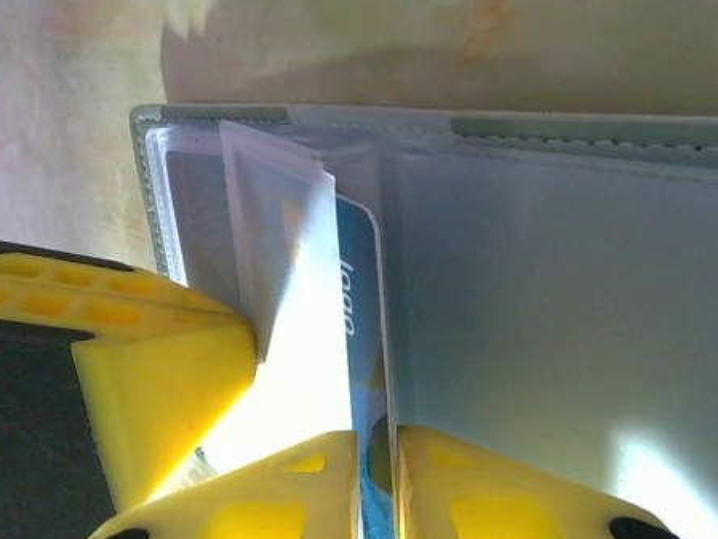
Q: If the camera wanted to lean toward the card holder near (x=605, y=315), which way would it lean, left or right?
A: right
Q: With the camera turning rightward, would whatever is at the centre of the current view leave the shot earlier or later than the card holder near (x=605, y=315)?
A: earlier
